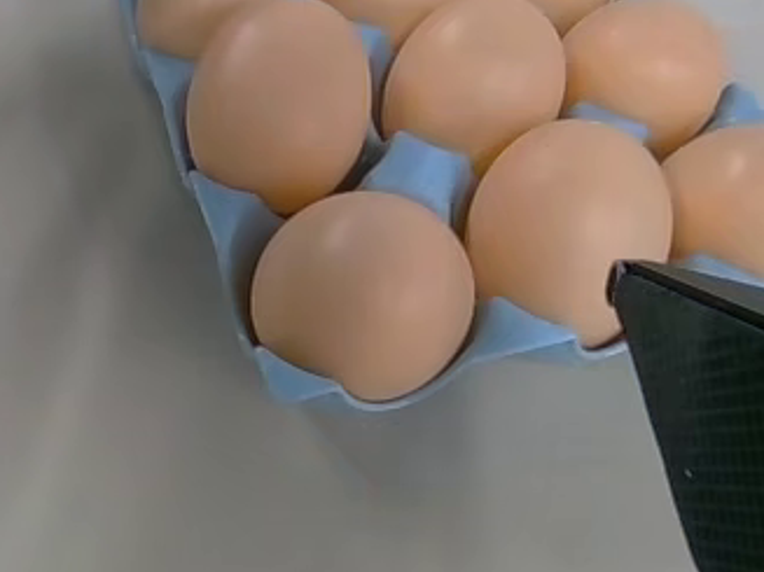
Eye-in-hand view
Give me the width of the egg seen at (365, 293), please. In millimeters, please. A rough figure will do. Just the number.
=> 40
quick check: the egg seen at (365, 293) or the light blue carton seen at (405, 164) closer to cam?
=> egg
